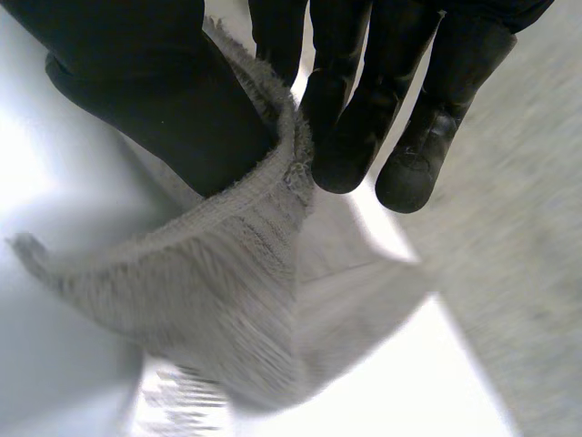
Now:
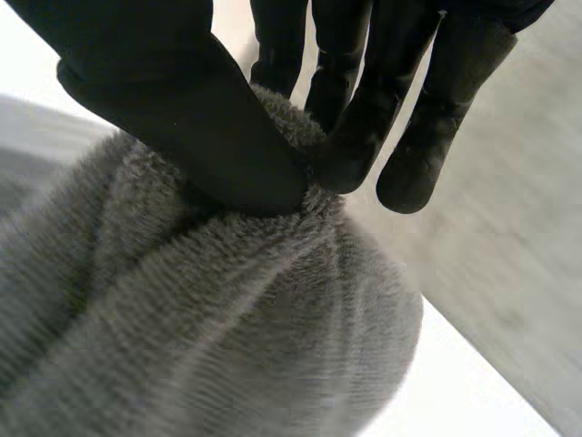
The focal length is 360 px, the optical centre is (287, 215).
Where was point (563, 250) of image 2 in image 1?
[508, 161]
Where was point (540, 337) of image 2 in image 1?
[457, 240]
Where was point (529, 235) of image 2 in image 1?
[483, 140]
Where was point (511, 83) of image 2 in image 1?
out of view
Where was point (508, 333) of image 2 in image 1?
[430, 233]
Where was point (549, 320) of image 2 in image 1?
[471, 226]
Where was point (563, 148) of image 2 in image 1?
[550, 51]
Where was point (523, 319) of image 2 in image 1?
[448, 221]
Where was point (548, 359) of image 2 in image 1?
[457, 261]
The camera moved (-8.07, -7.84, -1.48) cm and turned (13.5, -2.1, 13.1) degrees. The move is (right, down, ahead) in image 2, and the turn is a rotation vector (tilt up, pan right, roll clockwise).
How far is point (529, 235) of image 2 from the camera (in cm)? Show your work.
In image 1: (483, 140)
Lens distortion: small
With the camera's turn undone = (483, 140) rotated by (-13.5, 2.1, -13.1) degrees = (481, 181)
Parallax in y = 181 - 235 = -54 px
Pixels from centre = 181 - 215 = -34 px
Depth = (focal length · move down - pixels from centre · move ahead) / parallax = (360 · (-7.84) - (-34) · (-1.48)) / (-54) = (-2822.4 - 50.32) / (-54) = -2872.72 / (-54) = 53.2 cm
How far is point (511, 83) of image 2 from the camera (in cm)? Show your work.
In image 1: out of view, so can't triangulate
Depth by eye ≈ 54.4 cm
